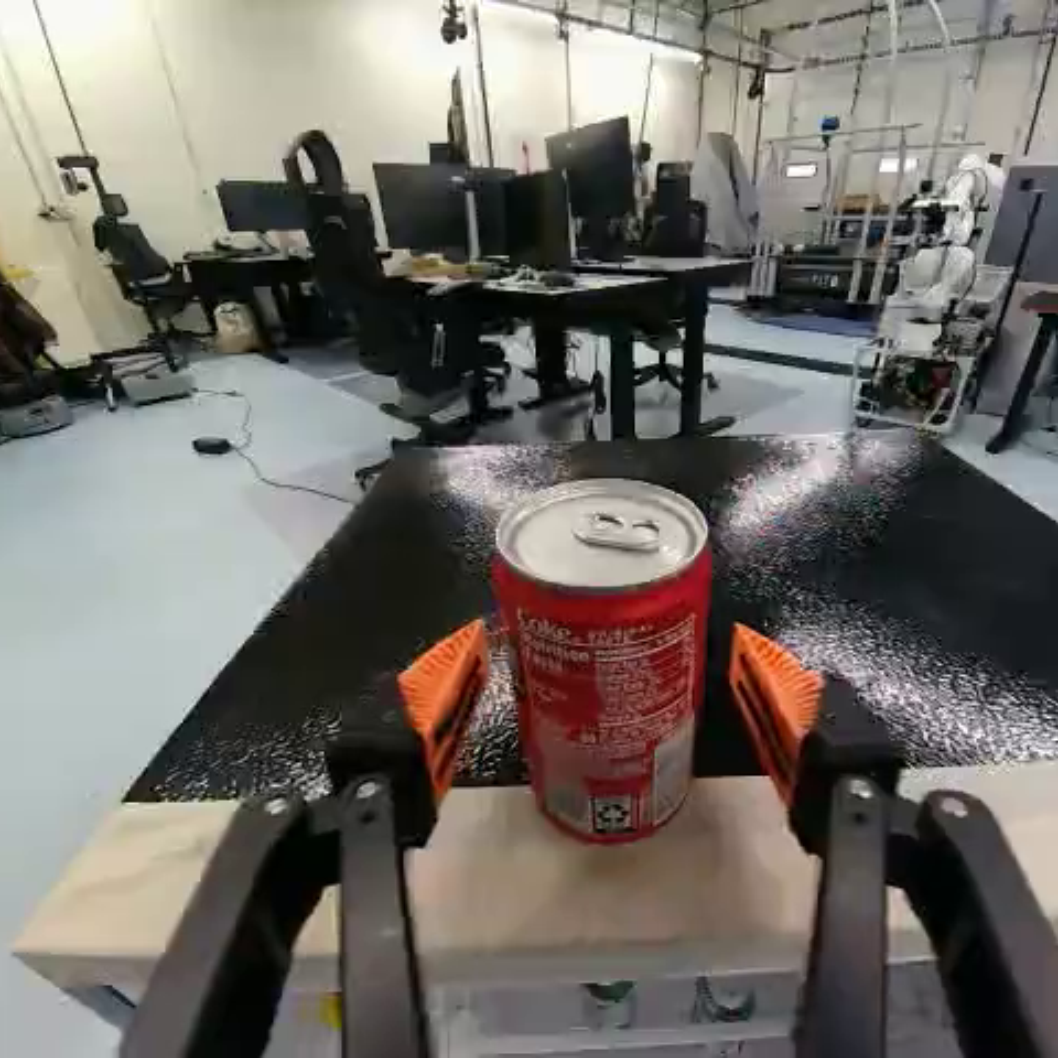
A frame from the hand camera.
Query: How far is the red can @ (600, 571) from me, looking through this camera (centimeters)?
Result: approximately 12.1 cm
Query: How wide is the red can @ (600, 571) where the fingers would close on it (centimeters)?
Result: approximately 4.9 cm
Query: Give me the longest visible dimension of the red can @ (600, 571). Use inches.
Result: approximately 4.4 in
